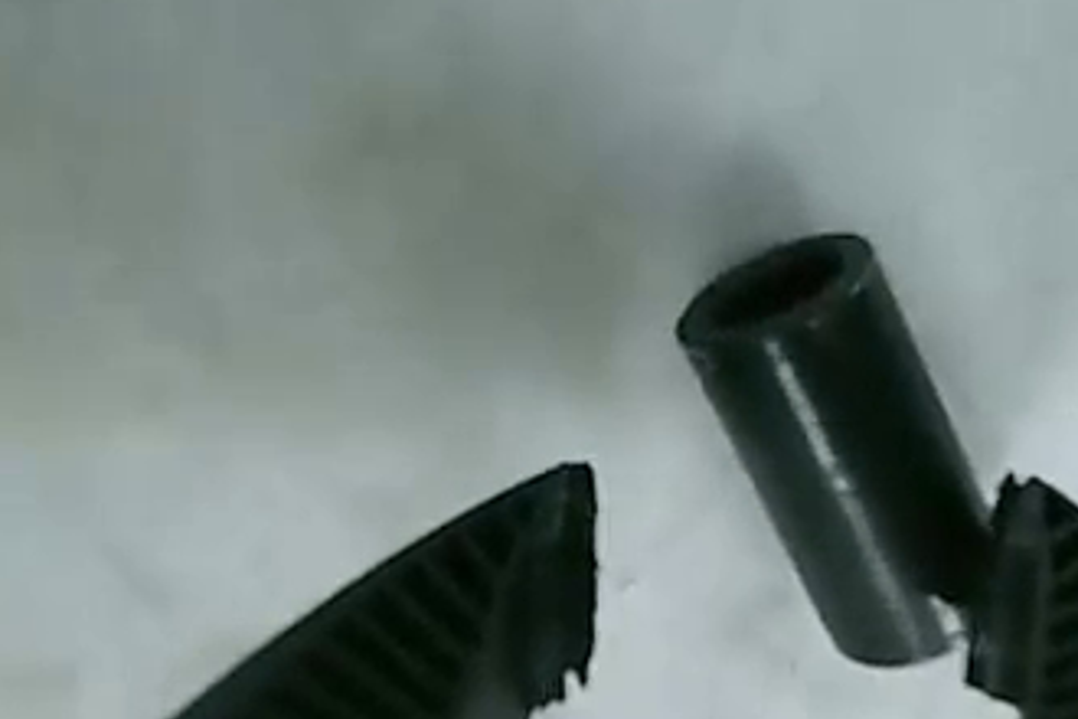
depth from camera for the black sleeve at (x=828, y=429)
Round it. around 4 inches
